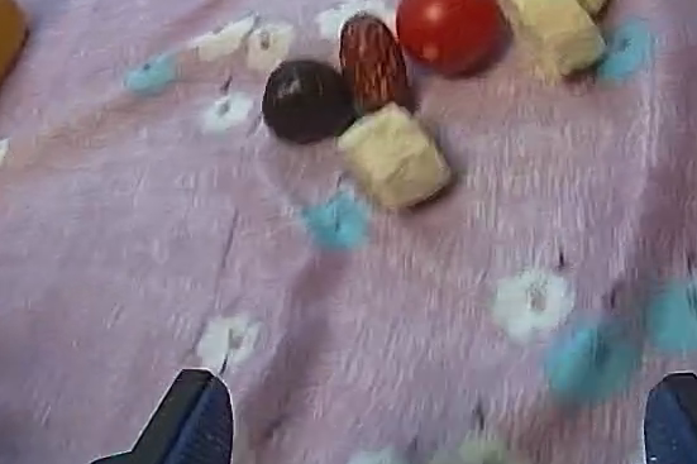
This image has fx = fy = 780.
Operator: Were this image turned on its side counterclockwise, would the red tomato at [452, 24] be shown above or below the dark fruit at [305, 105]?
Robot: above
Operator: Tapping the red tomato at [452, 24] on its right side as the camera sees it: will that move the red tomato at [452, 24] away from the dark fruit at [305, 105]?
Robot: no
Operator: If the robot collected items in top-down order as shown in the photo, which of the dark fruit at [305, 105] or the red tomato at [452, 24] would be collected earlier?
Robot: the red tomato
